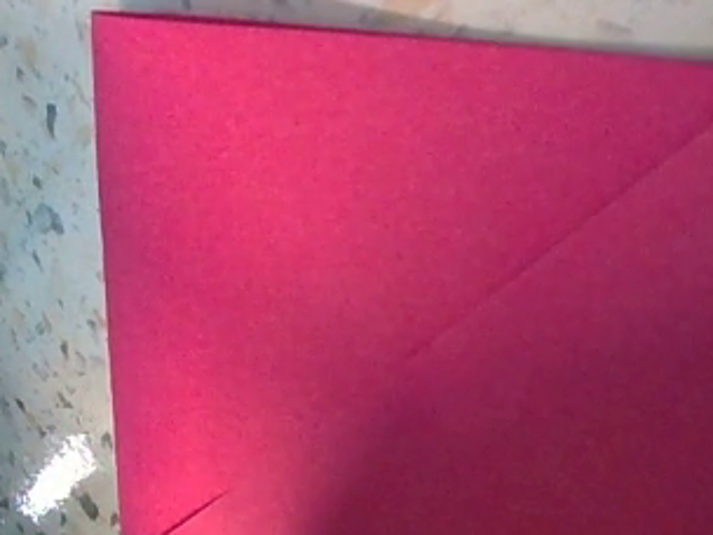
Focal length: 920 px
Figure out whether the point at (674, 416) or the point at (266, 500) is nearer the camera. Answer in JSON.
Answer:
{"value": "point at (674, 416)"}
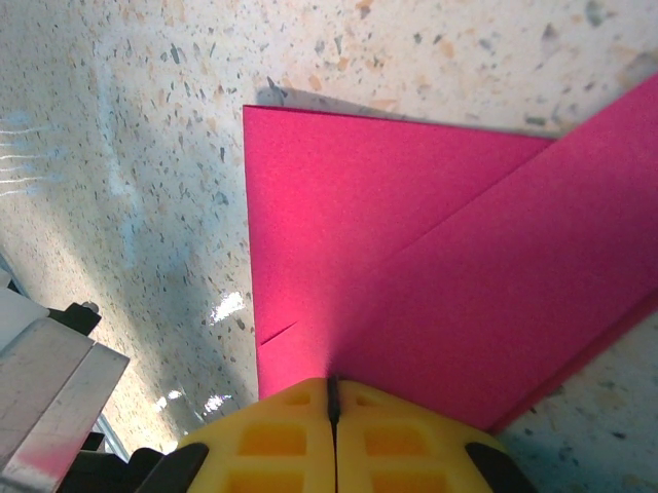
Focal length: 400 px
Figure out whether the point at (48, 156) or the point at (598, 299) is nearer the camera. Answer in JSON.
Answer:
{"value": "point at (598, 299)"}
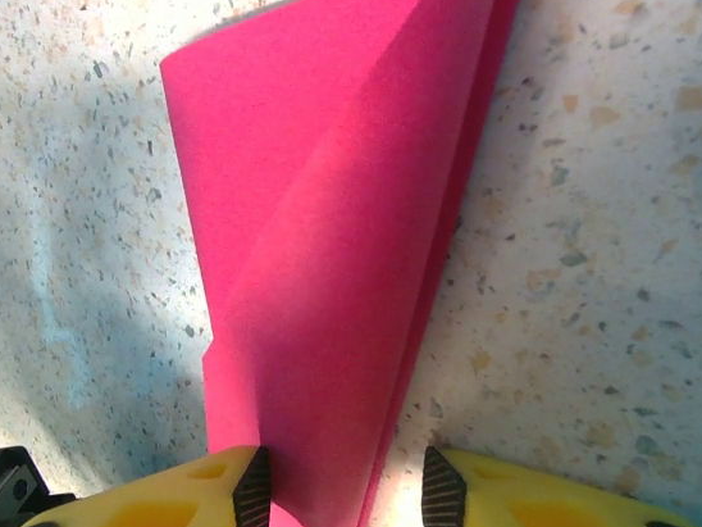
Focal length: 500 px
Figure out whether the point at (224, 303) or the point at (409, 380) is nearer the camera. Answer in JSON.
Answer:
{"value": "point at (409, 380)"}
